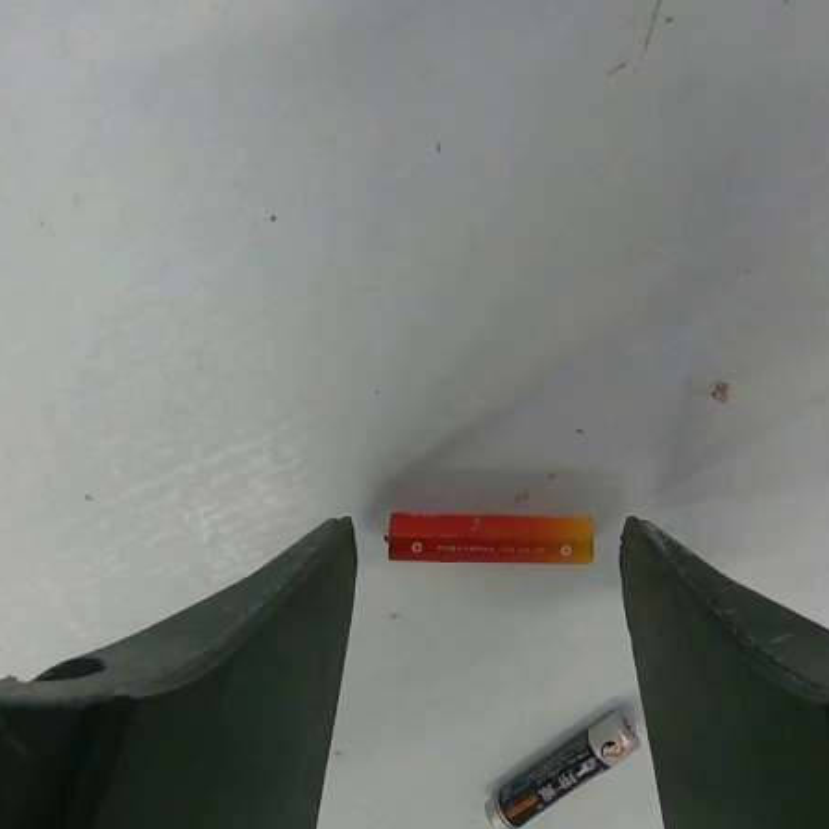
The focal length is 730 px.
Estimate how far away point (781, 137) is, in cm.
13.4
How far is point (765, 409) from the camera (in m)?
0.15
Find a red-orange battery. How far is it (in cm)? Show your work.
Position in the image: (491, 539)
Edge pixels: (385, 536), (592, 541)
Span in pixels = √((592 − 385)² + (541 − 536)²) = 207 px
True span ≈ 4.4 cm
Depth = focal length × true span ÷ span in pixels = 730 × 4.4 ÷ 207 = 15.5 cm
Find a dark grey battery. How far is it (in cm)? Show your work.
Position in the image: (561, 772)
Edge pixels: (551, 749), (576, 787)
Span in pixels = √((576 − 551)² + (787 − 749)²) = 45 px
True span ≈ 1.1 cm
Depth = focal length × true span ÷ span in pixels = 730 × 1.1 ÷ 45 = 17.8 cm
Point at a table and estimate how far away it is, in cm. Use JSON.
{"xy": [446, 224], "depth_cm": 13.7}
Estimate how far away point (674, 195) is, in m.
0.14
